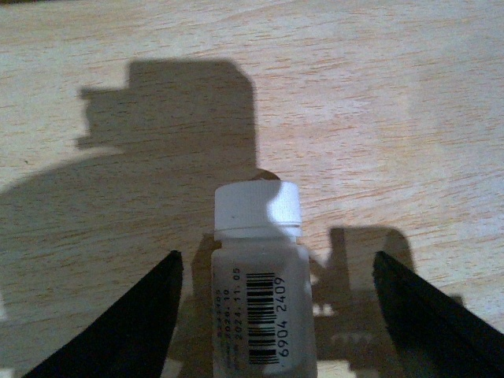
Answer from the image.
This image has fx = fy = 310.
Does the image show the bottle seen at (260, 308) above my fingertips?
No.

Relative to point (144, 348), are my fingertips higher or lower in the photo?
Higher.

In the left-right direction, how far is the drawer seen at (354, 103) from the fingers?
3.3 cm right.

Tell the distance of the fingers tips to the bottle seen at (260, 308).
2.1 cm.

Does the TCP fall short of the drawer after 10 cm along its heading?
No.

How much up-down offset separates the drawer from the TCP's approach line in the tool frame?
3.8 cm up.

